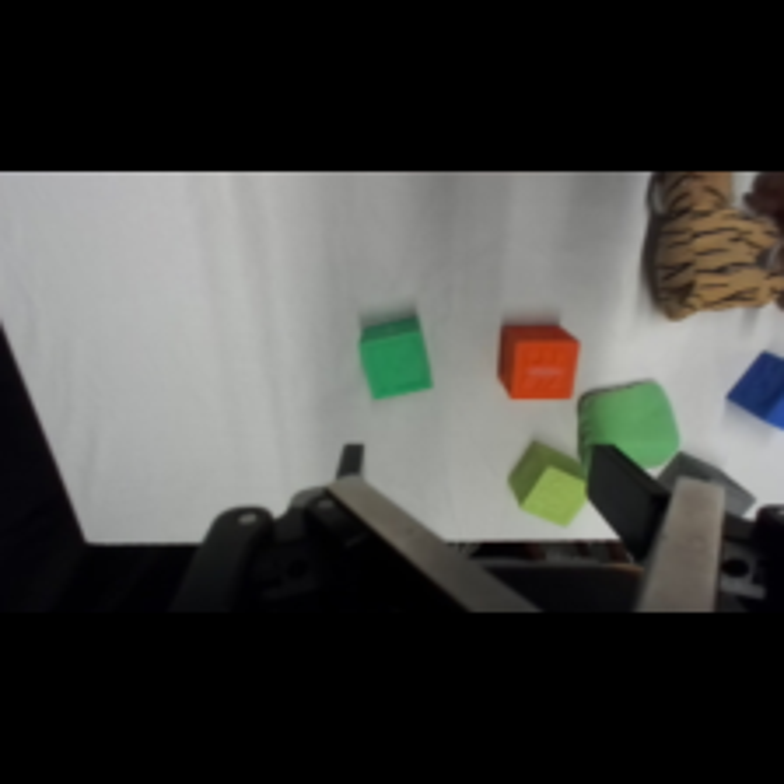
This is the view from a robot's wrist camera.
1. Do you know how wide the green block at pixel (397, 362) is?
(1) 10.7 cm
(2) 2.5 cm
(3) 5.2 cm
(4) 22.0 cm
(3)
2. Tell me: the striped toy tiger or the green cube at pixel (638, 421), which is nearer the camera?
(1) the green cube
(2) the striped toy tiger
(2)
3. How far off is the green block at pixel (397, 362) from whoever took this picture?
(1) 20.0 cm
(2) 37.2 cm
(2)
